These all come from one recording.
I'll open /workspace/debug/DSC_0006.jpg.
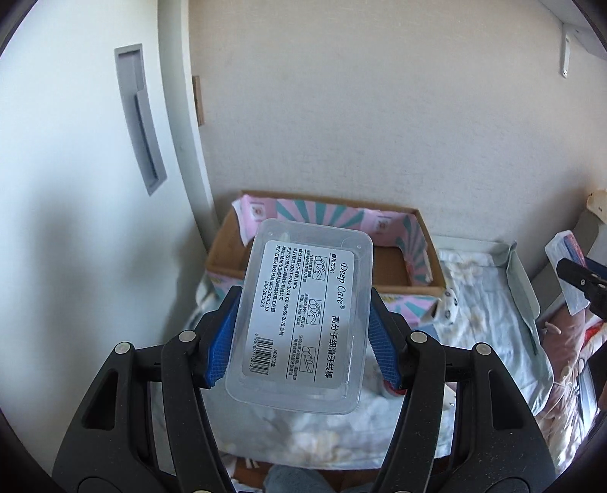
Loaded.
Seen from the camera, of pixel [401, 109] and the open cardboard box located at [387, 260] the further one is the open cardboard box located at [387, 260].
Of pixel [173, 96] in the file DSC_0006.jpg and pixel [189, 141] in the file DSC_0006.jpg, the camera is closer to pixel [173, 96] in the file DSC_0006.jpg.
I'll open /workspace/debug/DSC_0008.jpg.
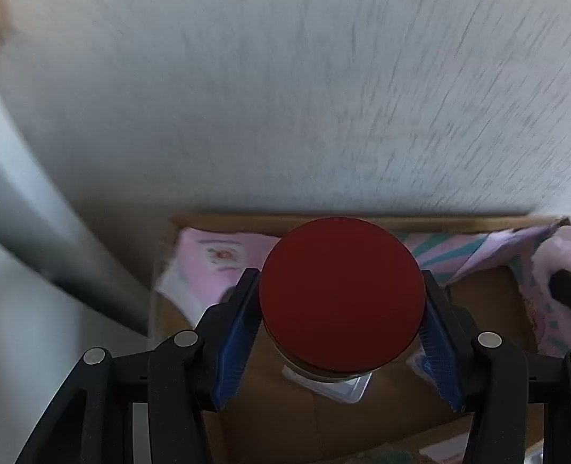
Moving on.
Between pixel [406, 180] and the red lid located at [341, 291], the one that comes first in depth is the red lid located at [341, 291].
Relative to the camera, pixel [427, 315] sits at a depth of nine centimetres.
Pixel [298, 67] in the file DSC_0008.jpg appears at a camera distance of twelve centimetres.
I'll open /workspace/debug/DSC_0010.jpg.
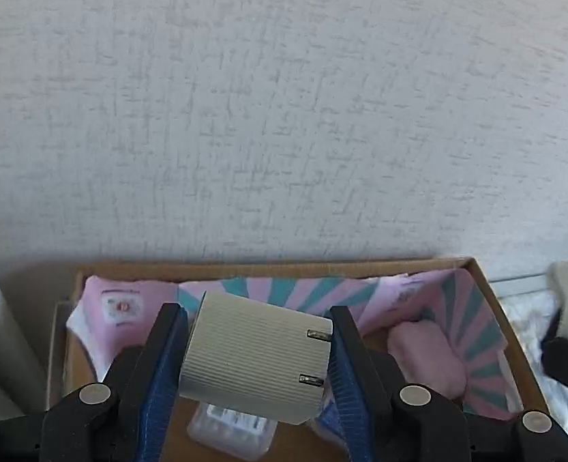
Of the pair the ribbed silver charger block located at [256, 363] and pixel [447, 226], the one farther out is pixel [447, 226].
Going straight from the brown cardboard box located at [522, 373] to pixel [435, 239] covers fourteen centimetres.
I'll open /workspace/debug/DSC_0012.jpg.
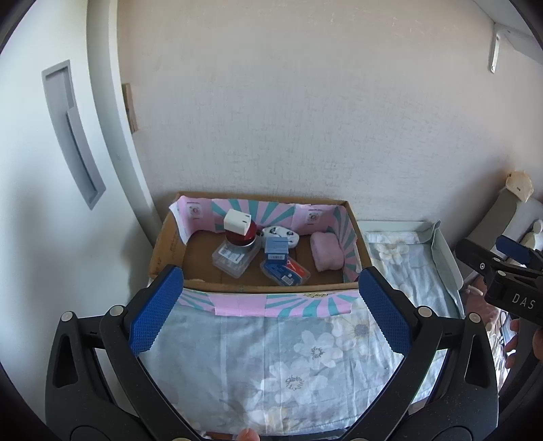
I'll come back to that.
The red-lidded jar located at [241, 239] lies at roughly thirty-five centimetres from the camera.
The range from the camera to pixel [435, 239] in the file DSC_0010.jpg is thirty-four centimetres.
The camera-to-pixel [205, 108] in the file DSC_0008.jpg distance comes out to fourteen centimetres.
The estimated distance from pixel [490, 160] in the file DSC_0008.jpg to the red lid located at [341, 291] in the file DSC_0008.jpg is fourteen centimetres.
